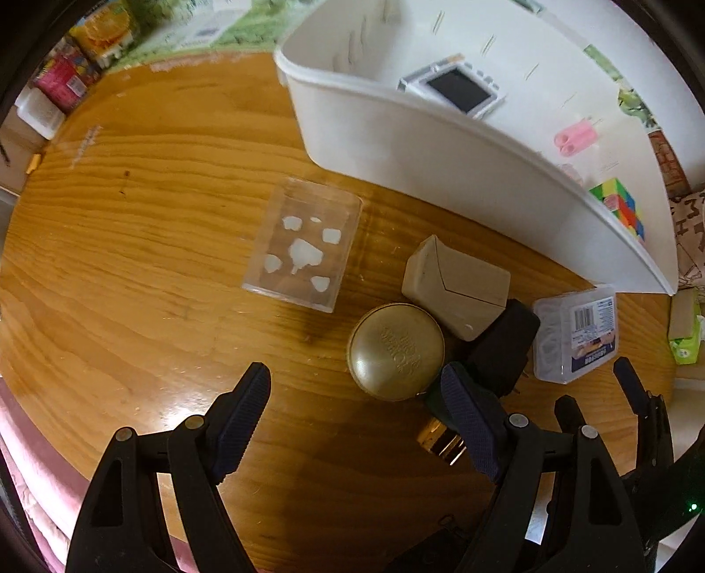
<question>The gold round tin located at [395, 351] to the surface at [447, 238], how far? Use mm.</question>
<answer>About 77mm.</answer>
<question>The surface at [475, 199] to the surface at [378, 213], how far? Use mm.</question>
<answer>About 57mm.</answer>
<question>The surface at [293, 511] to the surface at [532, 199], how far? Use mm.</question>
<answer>About 232mm.</answer>
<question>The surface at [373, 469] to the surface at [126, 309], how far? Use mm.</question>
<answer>About 191mm.</answer>
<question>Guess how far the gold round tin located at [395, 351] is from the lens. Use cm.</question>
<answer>About 13.3cm.</answer>
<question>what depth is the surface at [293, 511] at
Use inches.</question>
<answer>About 5.3in.</answer>
